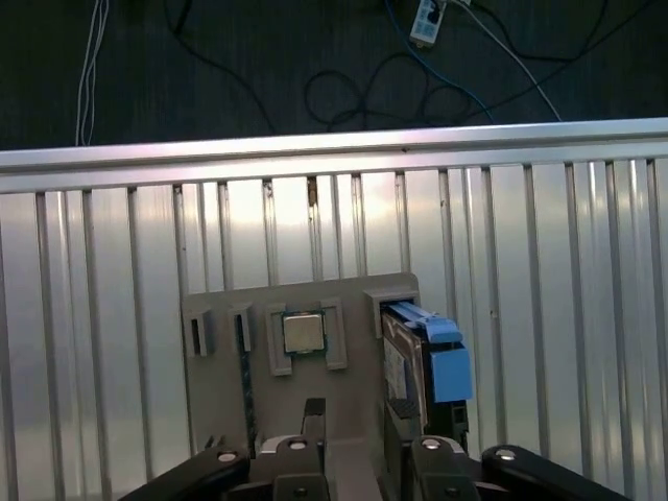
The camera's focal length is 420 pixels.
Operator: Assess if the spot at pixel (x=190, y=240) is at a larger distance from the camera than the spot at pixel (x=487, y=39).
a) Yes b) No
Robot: b
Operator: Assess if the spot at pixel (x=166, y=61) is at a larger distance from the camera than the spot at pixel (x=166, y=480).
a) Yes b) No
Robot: a
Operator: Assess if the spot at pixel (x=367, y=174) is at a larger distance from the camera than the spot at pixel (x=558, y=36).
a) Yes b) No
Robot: b
